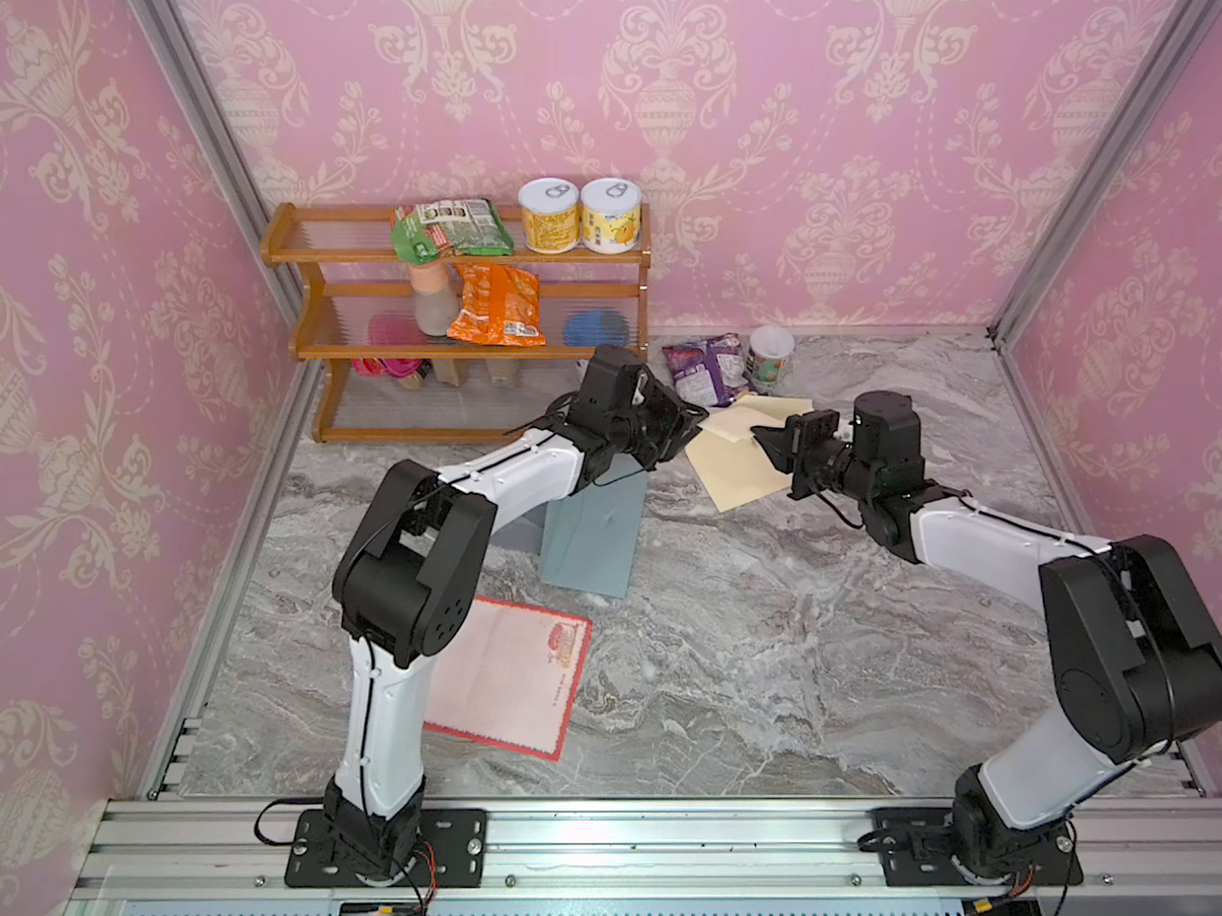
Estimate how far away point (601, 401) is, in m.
0.778
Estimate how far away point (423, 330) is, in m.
1.012
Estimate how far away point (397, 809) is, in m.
0.644
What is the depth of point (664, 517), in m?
1.006
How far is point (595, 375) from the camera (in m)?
0.773
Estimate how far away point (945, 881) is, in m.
0.729
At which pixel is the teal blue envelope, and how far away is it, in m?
(590, 542), 0.977 m
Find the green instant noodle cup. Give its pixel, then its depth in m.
(770, 346), 1.121 m
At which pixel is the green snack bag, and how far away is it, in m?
(423, 235), 0.883 m
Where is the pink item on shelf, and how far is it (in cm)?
(384, 330), 105.3 cm
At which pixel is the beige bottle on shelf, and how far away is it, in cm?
(437, 303), 98.6 cm
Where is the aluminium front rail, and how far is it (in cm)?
(794, 853), 76.9 cm
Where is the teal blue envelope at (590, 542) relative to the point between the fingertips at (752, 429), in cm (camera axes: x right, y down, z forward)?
-20.9, 15.5, 5.7
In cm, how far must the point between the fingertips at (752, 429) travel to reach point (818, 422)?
10.7
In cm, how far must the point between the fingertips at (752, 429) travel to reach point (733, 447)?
14.9
